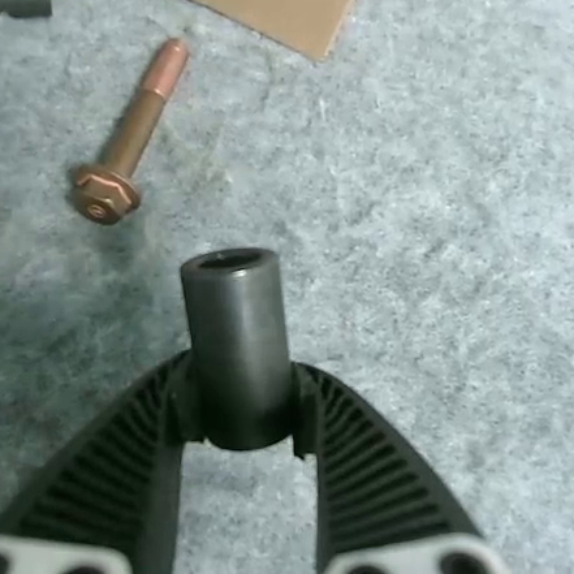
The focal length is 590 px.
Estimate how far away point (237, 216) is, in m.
0.188
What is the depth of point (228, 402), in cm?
11.3
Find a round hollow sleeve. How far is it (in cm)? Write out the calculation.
Position in the image: (234, 327)
Edges: (227, 249), (252, 449)
Apparent size = √((252 − 227)² + (449 − 249)²) = 202 px
Actual size ≈ 4.0 cm
Distance = focal length × actual size / apparent size = 590 × 4.0 / 202 = 11.7 cm
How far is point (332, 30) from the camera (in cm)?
21.1
